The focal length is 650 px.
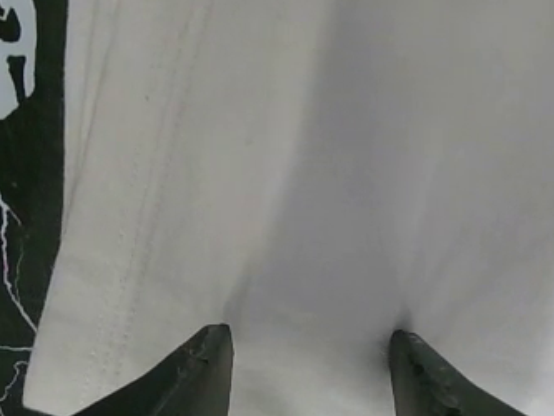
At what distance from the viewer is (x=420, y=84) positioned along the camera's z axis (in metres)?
0.13

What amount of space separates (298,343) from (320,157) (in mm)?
47

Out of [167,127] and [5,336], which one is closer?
[167,127]

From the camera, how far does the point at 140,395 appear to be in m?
0.10

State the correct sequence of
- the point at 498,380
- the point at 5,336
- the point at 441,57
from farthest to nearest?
the point at 5,336 → the point at 498,380 → the point at 441,57

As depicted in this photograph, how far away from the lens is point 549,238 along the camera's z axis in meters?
0.13

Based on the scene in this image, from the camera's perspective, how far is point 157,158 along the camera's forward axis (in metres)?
0.15

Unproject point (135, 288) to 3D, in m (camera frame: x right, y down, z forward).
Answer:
(-0.035, 0.020, 0.161)

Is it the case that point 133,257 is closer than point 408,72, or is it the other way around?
point 408,72

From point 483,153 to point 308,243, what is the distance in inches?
1.67

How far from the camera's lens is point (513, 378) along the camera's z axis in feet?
0.47

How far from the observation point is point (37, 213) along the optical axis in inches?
6.34

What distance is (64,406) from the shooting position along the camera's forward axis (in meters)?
0.18

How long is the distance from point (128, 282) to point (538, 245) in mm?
96

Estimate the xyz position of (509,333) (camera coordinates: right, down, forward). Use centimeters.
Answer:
(5.2, 2.8, 14.0)

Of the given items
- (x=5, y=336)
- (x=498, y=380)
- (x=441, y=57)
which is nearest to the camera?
(x=441, y=57)

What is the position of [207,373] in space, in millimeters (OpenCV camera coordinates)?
(-13, 31, 122)

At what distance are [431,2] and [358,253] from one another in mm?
54

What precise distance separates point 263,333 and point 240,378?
0.01 m

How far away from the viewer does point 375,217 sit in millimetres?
140

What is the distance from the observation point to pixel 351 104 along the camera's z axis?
13.2cm
